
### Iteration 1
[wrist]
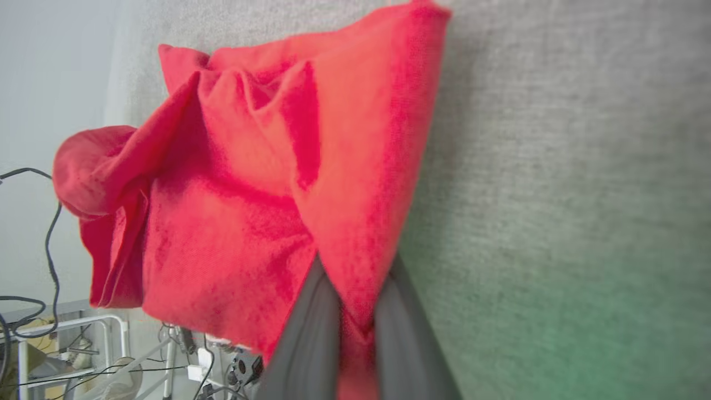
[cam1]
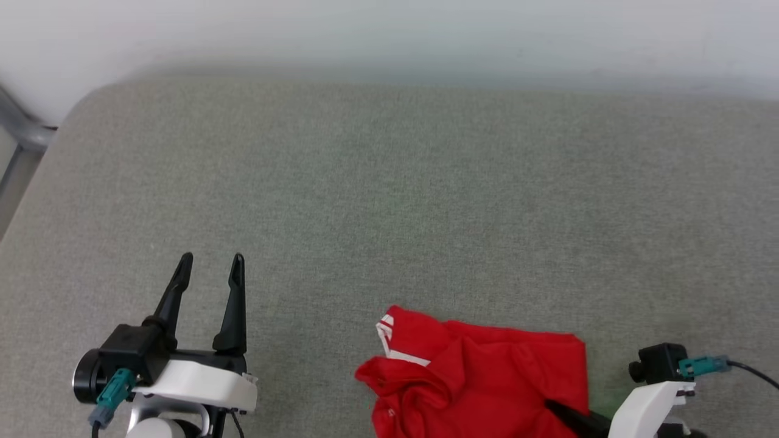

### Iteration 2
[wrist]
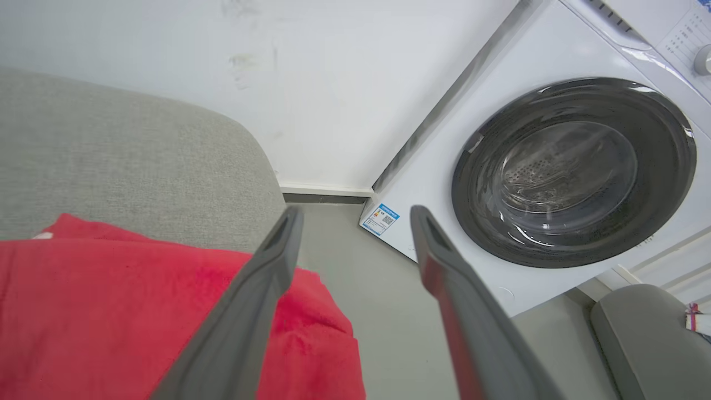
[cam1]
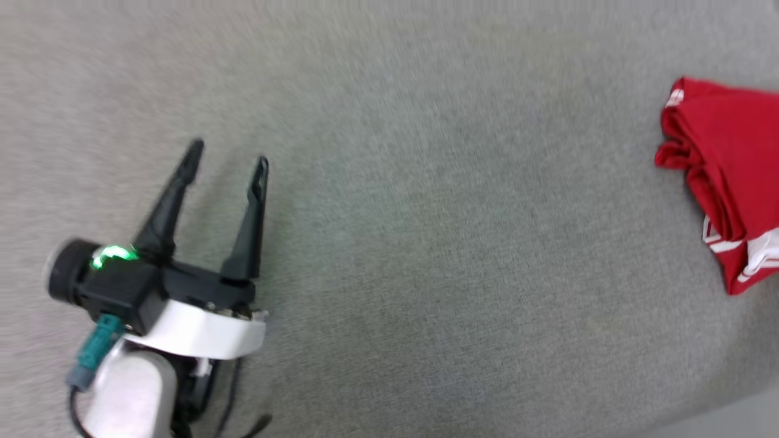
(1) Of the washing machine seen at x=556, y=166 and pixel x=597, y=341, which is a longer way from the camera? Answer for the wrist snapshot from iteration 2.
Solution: pixel x=597, y=341
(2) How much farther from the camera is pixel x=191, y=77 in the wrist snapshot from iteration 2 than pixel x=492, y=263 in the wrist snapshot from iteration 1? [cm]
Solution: 36.8 cm
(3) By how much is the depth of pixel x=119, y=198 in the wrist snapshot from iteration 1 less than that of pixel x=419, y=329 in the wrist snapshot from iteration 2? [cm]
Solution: 50.5 cm
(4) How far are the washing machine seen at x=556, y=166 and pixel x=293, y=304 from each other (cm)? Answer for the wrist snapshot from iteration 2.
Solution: approximately 68.1 cm
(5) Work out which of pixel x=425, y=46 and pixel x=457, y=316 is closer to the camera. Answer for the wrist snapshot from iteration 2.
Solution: pixel x=457, y=316
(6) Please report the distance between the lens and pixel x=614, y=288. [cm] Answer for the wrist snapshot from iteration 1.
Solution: approximately 6.6 cm
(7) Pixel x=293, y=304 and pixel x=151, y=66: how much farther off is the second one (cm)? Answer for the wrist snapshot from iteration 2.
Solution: approximately 22.2 cm
